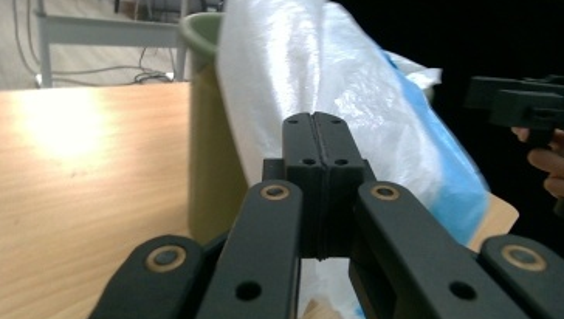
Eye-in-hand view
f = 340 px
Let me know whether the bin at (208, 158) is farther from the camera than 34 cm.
no
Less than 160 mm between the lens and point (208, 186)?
no
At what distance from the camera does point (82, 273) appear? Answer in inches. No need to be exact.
Somewhere near 11 in.
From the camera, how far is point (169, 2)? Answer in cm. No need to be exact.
Estimated at 291 cm.
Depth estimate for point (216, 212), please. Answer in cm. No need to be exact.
I'd say 29 cm.
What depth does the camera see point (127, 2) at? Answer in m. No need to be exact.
Its depth is about 3.42 m.
